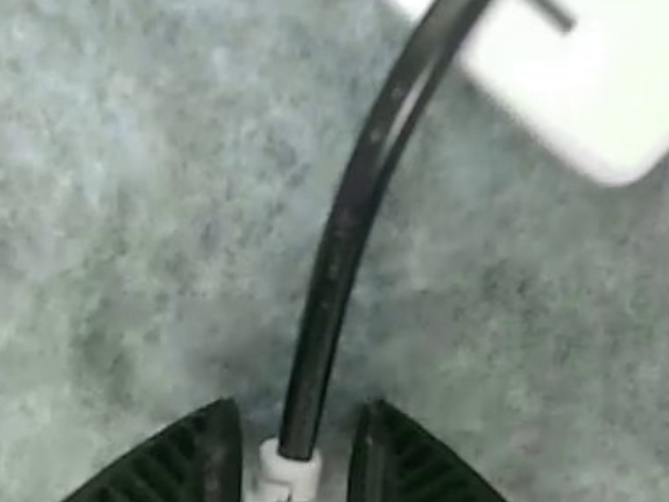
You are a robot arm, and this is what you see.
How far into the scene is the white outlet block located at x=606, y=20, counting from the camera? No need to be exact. Around 8 centimeters.
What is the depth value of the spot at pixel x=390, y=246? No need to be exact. It's roughly 11 centimeters from the lens.
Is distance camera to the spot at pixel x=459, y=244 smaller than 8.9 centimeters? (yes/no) no
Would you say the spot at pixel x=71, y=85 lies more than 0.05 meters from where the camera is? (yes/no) yes
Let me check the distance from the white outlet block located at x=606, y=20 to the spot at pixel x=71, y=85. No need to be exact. approx 6 centimeters
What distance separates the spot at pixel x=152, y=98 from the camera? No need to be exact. Close to 10 centimeters.
